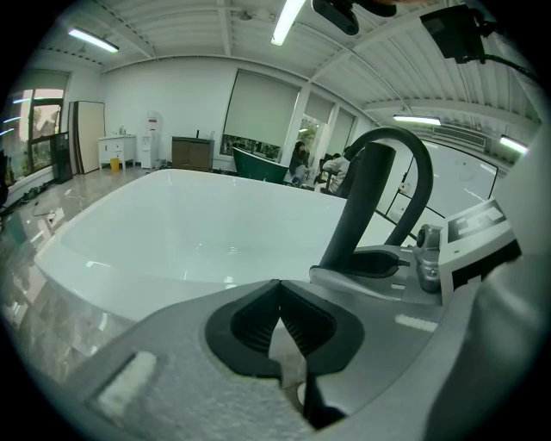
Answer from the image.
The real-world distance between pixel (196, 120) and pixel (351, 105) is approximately 3.8 meters.
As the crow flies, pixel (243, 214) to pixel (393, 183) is 4.6 meters.
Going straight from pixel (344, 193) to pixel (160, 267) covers 1.8 meters.
